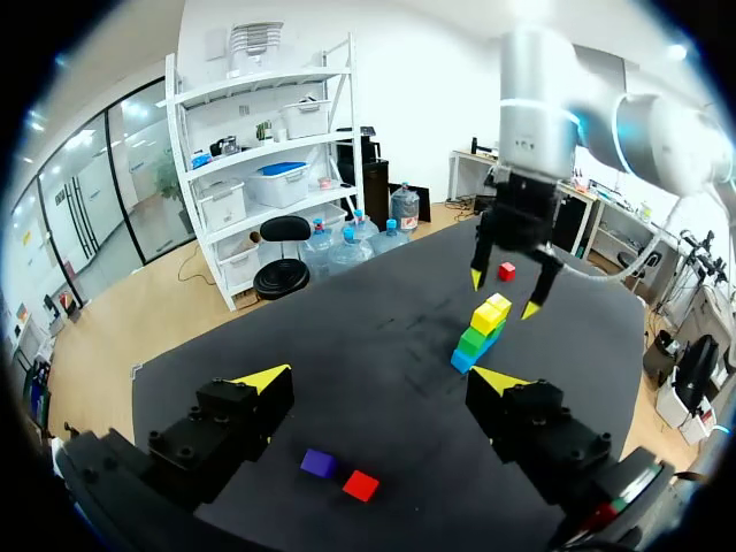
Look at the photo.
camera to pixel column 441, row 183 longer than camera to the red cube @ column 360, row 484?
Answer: yes
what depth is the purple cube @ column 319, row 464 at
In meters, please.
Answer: 0.210 m or so.
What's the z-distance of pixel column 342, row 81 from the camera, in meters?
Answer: Its depth is about 1.212 m.
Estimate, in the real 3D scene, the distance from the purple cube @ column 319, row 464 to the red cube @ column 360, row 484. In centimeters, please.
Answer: Somewhere around 5.2 cm.
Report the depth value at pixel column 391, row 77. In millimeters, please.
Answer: The camera is 1670 mm from pixel column 391, row 77.
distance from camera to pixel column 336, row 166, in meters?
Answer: It's roughly 1.785 m from the lens.
